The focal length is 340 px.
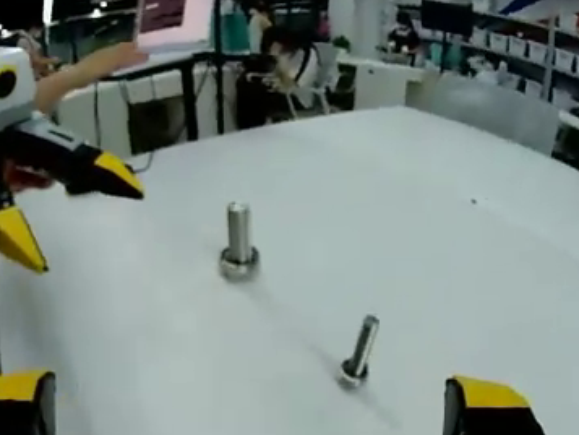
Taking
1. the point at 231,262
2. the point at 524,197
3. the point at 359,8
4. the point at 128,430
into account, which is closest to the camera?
the point at 128,430

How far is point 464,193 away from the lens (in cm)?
50.3

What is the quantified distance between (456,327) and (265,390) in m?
0.168

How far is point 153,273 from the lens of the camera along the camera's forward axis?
30.1 centimetres

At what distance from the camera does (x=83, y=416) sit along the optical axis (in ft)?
0.541

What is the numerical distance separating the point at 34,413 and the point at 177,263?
26.1 cm

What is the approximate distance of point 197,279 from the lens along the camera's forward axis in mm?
298

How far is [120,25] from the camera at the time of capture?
4105mm

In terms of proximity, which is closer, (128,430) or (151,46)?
(128,430)

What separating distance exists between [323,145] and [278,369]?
0.513 meters

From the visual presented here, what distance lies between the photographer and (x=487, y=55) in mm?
4259

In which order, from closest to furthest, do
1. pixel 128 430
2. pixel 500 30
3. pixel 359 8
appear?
1. pixel 128 430
2. pixel 500 30
3. pixel 359 8

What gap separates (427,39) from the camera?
4125 mm

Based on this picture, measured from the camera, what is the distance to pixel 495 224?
420mm

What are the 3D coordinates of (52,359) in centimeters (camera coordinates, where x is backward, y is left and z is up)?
(-19.8, 17.5, -10.8)

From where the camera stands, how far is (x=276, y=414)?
18.8 centimetres

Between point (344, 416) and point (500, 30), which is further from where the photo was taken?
point (500, 30)

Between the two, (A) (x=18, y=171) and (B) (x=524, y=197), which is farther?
(B) (x=524, y=197)

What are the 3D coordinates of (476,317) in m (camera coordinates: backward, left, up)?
(-0.268, -0.170, -0.085)

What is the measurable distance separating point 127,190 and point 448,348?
0.280m

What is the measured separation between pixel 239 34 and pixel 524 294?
195.6cm

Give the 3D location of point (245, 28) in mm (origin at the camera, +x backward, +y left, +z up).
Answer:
(-1787, 218, 1106)

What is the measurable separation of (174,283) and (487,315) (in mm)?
288
